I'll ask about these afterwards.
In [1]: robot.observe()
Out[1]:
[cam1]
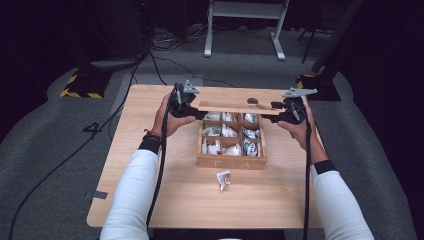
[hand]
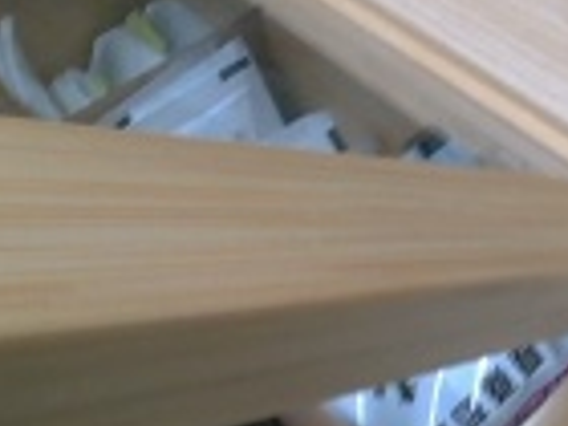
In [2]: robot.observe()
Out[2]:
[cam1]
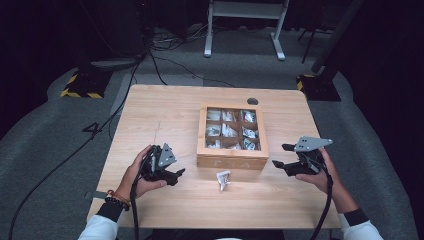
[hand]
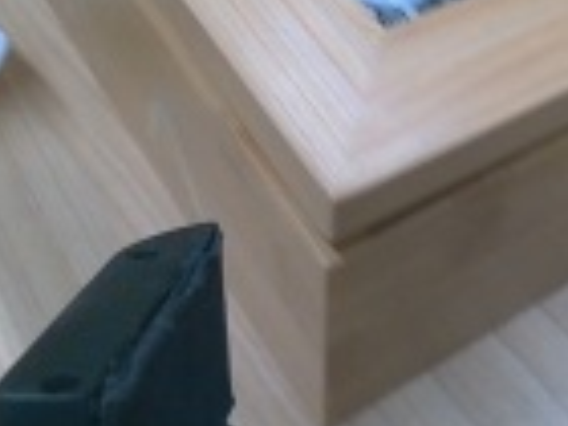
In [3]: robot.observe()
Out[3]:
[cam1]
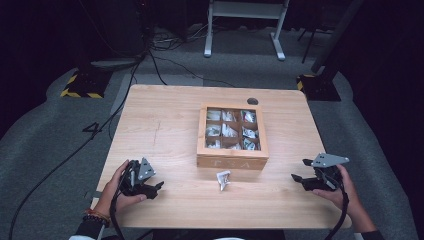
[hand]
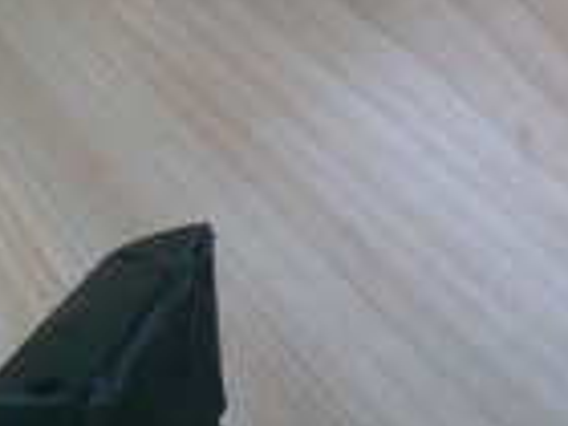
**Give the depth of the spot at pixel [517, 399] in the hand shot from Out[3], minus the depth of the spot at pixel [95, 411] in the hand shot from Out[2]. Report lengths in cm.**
8.0 cm

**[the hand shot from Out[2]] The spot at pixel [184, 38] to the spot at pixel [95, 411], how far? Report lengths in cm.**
9.4 cm

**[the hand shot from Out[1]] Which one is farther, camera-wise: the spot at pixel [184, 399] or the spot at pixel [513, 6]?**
The spot at pixel [513, 6]

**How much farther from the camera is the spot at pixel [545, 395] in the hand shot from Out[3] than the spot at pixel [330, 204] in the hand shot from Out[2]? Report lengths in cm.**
2.5 cm

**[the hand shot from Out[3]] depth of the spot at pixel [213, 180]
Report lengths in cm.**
16.7 cm

